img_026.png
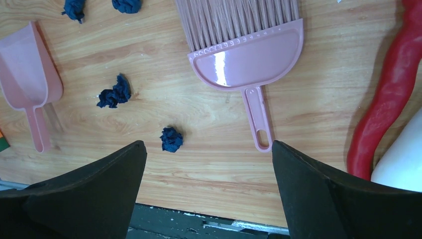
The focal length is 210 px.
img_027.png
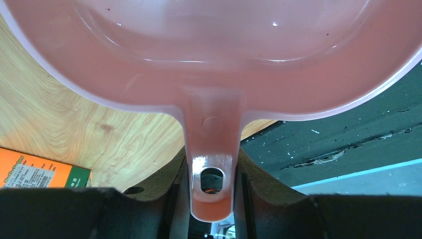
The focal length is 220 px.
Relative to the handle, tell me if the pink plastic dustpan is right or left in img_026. left
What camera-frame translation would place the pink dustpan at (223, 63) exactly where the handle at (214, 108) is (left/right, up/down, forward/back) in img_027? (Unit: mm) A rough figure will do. 5 millimeters to the left, 26 millimeters down and 18 millimeters back
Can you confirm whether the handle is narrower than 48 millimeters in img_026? yes
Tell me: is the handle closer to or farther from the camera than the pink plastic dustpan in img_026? closer
